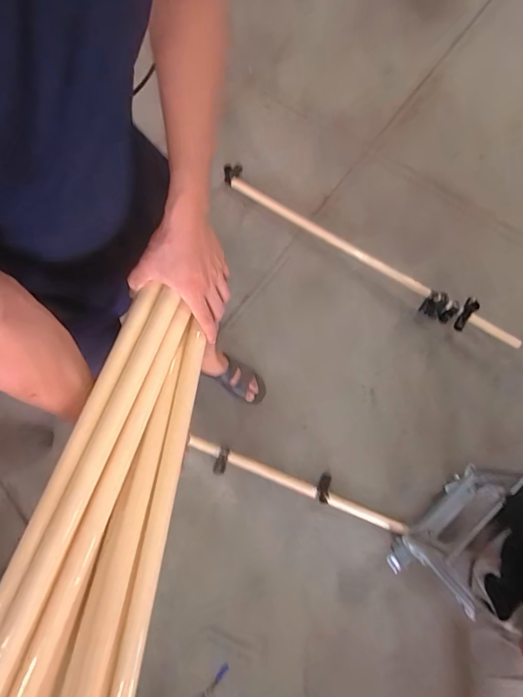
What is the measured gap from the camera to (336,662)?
1.13m

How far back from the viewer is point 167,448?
505mm

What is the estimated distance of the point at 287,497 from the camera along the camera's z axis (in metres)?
1.22

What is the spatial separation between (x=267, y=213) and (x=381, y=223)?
1.586 feet

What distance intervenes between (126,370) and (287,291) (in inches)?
37.02

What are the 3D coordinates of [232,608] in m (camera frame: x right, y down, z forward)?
(-0.086, 0.770, 1.138)

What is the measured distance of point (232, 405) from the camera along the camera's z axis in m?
1.29

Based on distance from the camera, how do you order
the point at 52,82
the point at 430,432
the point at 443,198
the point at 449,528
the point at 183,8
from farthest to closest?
1. the point at 443,198
2. the point at 430,432
3. the point at 449,528
4. the point at 183,8
5. the point at 52,82

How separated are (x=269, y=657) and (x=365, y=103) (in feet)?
7.36

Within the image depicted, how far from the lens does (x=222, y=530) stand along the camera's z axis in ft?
3.91

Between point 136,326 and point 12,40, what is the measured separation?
32.9 centimetres

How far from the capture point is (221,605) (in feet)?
3.72

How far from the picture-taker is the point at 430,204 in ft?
5.37

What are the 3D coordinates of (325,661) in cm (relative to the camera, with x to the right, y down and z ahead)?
(18.8, 91.8, 113.1)

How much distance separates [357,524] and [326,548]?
0.12 metres

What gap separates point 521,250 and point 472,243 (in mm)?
165

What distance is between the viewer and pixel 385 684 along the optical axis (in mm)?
1105

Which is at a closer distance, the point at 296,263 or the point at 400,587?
the point at 400,587

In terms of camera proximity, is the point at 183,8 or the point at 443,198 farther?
the point at 443,198

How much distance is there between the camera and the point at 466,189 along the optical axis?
1644mm

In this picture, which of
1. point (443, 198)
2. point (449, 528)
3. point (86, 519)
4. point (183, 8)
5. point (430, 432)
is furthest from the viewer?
point (443, 198)

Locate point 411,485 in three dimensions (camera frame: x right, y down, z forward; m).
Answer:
(0.468, 0.429, 1.219)

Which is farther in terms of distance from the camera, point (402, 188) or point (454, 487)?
point (402, 188)
